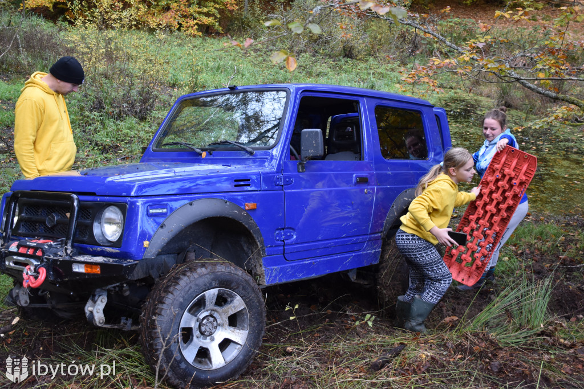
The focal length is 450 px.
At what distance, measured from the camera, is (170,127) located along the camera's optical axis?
4.07 metres

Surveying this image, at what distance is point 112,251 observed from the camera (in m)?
2.49

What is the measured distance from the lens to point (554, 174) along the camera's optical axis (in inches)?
351

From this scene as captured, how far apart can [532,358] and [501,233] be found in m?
1.01

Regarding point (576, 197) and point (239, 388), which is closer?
point (239, 388)

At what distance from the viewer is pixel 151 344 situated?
241 cm

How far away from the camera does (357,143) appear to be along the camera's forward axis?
3.99 meters

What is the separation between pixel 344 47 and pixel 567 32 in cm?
1097

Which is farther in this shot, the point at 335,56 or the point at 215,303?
the point at 335,56

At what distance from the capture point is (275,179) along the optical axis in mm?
3211

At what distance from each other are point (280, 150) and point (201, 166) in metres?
0.59

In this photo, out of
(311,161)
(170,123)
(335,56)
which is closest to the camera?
(311,161)

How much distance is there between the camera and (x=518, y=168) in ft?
12.1

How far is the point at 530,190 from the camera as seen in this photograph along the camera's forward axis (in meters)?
8.44

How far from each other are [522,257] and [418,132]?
219 centimetres

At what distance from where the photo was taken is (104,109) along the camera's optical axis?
8.77 metres

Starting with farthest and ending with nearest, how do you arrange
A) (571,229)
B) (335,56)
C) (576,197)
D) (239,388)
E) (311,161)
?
(335,56) → (576,197) → (571,229) → (311,161) → (239,388)

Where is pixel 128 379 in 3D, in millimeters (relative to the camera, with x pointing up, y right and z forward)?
(-1105, -977, 2678)

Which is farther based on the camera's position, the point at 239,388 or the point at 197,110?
the point at 197,110

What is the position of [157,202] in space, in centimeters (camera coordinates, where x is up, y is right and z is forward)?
(-5, -77, 258)

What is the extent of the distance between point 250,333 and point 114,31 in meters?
9.84

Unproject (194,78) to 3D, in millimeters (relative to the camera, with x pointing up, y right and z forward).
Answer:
(2929, -2460, 11367)

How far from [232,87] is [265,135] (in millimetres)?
676
